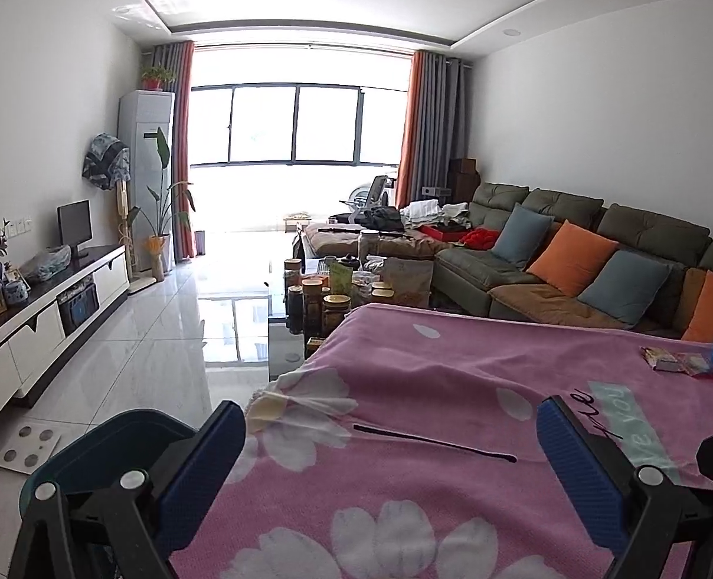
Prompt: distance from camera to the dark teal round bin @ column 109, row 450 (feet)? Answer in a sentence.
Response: That's 0.9 feet.

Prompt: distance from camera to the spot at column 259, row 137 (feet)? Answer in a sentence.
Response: That's 14.2 feet.

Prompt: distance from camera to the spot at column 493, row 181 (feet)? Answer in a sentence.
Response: That's 10.5 feet.

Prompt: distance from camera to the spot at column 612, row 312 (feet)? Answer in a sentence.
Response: That's 4.4 feet.

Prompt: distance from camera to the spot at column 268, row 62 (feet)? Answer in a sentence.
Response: That's 11.4 feet.

